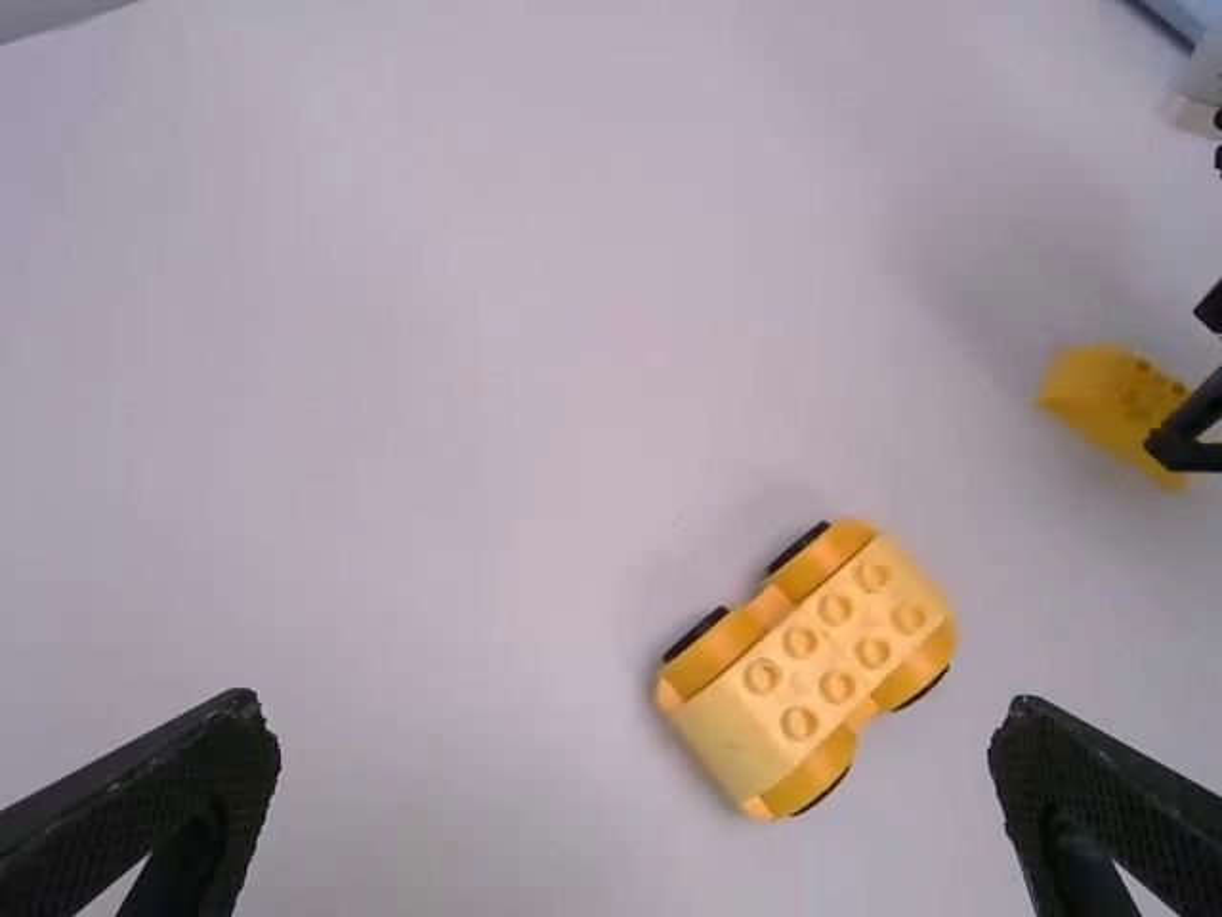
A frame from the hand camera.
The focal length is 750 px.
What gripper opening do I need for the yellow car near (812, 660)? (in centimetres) ~5.1 centimetres
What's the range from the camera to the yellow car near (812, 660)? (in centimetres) ~21.5 centimetres
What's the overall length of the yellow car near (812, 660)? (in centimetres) ~8.9 centimetres
